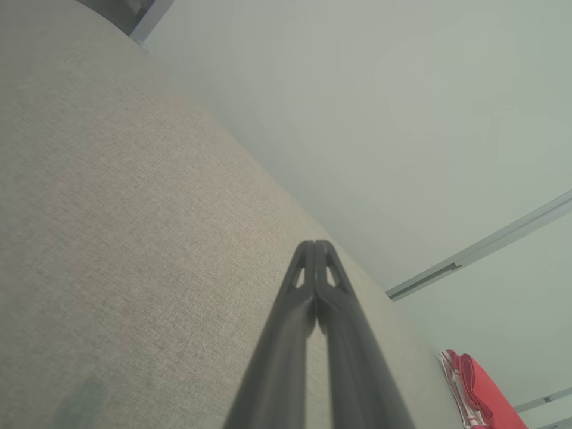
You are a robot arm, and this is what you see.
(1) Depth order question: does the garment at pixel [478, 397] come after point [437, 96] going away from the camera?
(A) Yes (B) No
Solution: B
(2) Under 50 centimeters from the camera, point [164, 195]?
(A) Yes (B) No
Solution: A
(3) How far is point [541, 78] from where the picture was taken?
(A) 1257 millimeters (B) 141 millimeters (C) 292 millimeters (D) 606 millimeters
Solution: D
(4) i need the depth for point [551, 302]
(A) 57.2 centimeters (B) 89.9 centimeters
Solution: B
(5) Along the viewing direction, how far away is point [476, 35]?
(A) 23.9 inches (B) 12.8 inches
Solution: A
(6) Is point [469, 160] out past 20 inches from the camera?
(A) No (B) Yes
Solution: B
